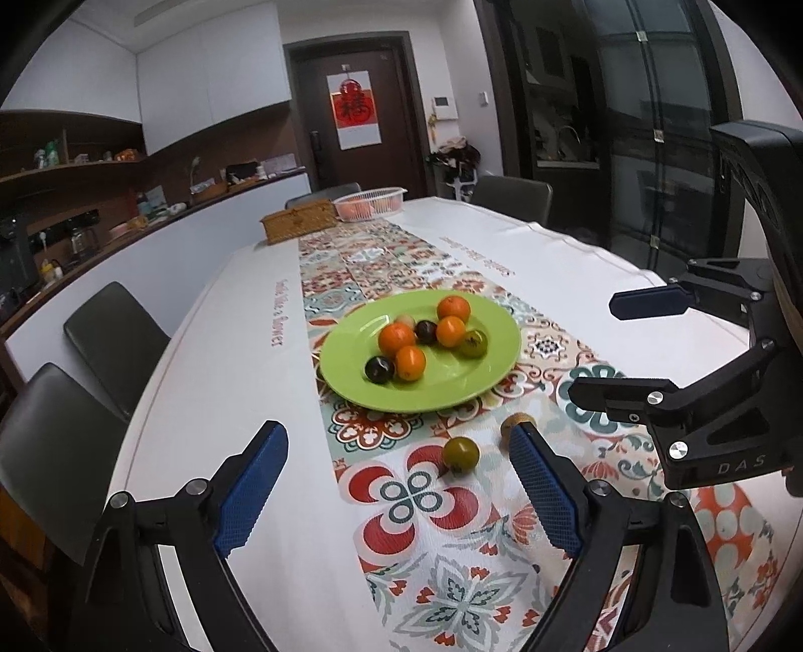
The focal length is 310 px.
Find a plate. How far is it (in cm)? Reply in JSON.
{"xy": [452, 386], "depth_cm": 27.5}
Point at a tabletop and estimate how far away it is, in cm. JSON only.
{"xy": [226, 351], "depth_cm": 42.4}
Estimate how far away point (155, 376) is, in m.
0.40
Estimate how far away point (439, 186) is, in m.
2.26
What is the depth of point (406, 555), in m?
0.17
